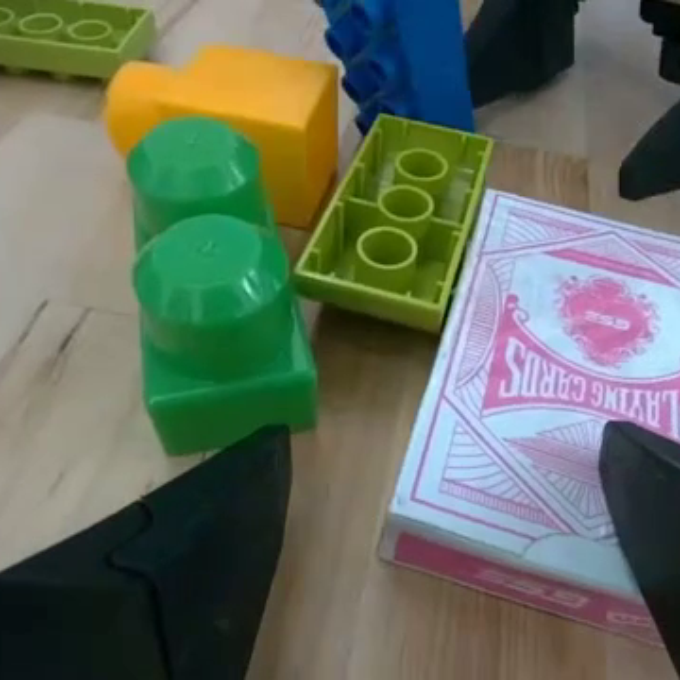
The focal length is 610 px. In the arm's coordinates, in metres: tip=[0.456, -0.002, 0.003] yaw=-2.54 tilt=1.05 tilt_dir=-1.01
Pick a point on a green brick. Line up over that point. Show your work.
Green brick: at (216, 301)
Spot straight below the gripper: (446, 486)
Gap right in the image ≈ -0.043 m
Gap up in the image ≈ 0.017 m
Image right, in the arm's axes = (cos(yaw), sin(yaw)) = (cos(-2.54), sin(-2.54)) = (-0.824, -0.566)
Image up, in the arm's axes = (-sin(yaw), cos(yaw)) = (0.566, -0.824)
Move = gap right × image right + gap up × image up = -0.043 × (-0.824, -0.566) + 0.017 × (0.566, -0.824) = (0.045, 0.010) m
Goal = tip + move = (0.456, -0.002) + (0.045, 0.010) = (0.501, 0.008) m
Length of the move = √(0.045² + 0.010²) = 0.046 m
Lined up before the move (within 0.02 m)? 0.046 ≥ 0.02, so no
